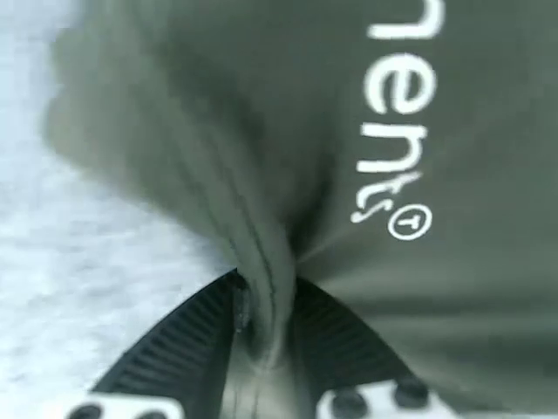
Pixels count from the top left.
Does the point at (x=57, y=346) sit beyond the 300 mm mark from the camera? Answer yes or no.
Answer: no
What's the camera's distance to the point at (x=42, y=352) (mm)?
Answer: 146 mm
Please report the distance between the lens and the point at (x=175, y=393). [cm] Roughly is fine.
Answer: 8 cm
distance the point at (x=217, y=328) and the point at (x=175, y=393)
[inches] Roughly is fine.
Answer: 1 in
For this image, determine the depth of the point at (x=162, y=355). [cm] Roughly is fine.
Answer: 9 cm
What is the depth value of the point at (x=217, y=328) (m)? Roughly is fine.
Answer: 0.11 m
